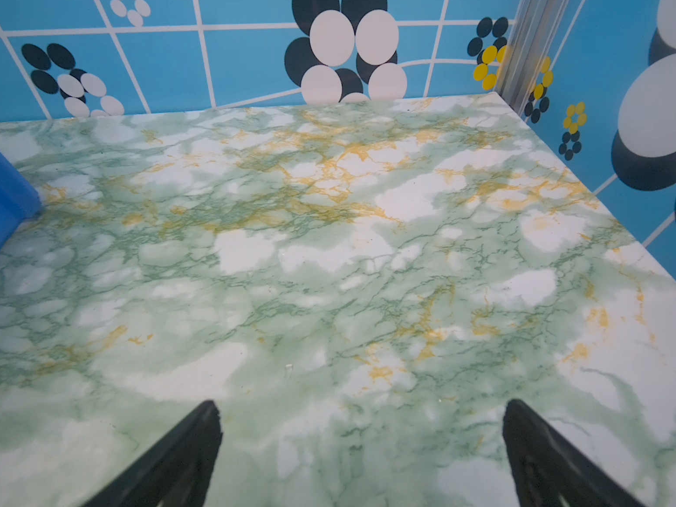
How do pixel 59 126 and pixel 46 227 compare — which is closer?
pixel 46 227

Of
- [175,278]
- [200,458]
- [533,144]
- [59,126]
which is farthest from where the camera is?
[59,126]

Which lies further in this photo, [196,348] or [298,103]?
[298,103]

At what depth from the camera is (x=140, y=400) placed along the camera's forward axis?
0.16 meters

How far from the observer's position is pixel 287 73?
37.7cm

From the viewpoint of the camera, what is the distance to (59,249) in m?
0.22

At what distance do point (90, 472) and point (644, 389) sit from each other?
0.28 meters

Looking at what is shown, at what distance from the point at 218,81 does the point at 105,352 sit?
12.84 inches

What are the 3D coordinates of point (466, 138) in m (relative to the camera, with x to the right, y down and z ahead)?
(0.141, -0.118, 0.312)

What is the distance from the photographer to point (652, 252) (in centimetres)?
26.1

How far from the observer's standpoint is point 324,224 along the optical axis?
0.24 meters

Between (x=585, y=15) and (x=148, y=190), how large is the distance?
1.570 feet

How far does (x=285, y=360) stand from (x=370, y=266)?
0.269ft

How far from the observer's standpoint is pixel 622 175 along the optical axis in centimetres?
28.3

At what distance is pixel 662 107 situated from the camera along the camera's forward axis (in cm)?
24.3

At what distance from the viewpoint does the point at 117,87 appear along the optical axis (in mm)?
368

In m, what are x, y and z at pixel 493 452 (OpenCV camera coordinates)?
(0.047, 0.056, 0.087)

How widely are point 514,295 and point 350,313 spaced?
0.11 meters

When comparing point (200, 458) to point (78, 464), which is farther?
point (78, 464)

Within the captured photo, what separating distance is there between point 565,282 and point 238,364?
0.722 ft

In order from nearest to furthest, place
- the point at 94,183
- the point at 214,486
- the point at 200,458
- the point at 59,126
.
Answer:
the point at 200,458, the point at 214,486, the point at 94,183, the point at 59,126

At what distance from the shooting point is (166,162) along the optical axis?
0.953 ft

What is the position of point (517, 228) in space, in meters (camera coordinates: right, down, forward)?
(0.145, -0.019, 0.230)
